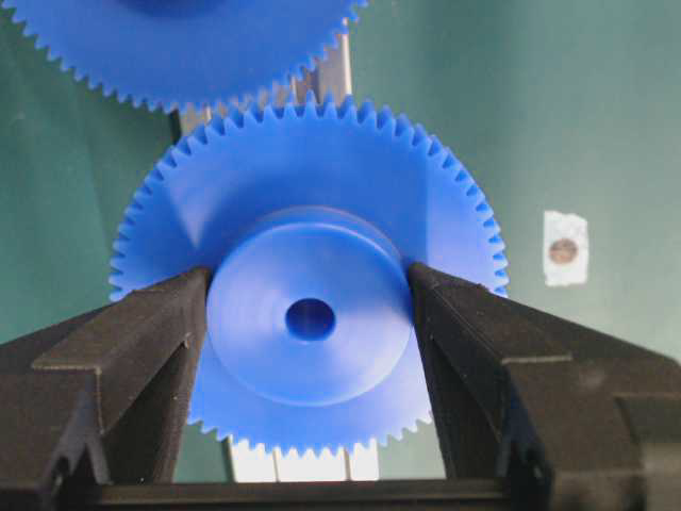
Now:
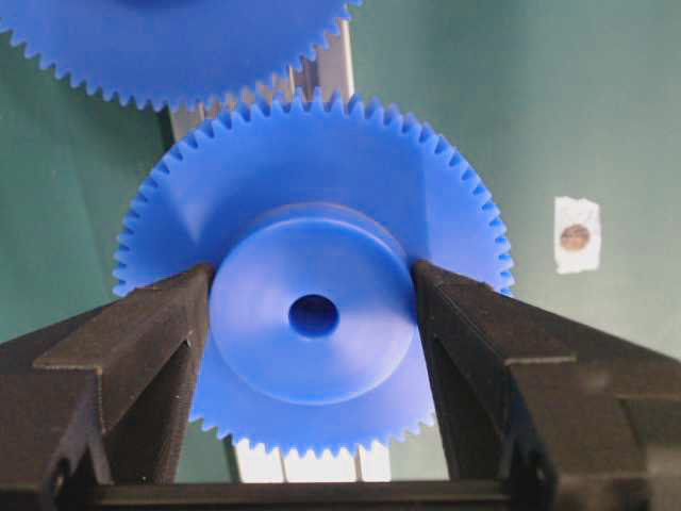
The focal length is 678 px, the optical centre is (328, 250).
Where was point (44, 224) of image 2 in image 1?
[58, 219]
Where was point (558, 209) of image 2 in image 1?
[547, 223]
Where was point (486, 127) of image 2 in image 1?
[479, 140]
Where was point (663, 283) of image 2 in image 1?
[649, 299]
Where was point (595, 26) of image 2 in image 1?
[583, 48]
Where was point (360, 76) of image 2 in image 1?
[360, 88]
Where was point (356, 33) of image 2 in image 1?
[358, 48]
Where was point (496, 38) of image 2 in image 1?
[489, 57]
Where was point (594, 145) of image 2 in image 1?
[582, 161]
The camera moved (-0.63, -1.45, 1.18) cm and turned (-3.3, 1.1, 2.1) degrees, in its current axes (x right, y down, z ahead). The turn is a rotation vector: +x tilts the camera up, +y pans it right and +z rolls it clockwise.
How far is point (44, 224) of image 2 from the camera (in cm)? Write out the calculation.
In image 1: (58, 219)
Lens distortion: small
Corrected for the turn = (58, 219) rotated by (3.3, -1.1, -2.1) degrees = (40, 190)
Shift in y = 190 - 224 = -34 px
Pixels from centre = 190 - 250 = -60 px
Depth = (focal length * move down - pixels from centre * move ahead) / shift = (678 * (-1.45) - (-60) * 1.18) / (-34) = (-983.1 - (-70.8)) / (-34) = -912.3 / (-34) = 26.8 cm
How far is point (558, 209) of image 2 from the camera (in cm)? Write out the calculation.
In image 1: (547, 223)
Lens distortion: small
Corrected for the turn = (547, 223) rotated by (3.3, -1.1, -2.1) degrees = (532, 176)
Shift in y = 176 - 209 = -33 px
Pixels from centre = 176 - 250 = -74 px
Depth = (focal length * move down - pixels from centre * move ahead) / shift = (678 * (-1.45) - (-74) * 1.18) / (-33) = (-983.1 - (-87.32)) / (-33) = -895.78 / (-33) = 27.1 cm
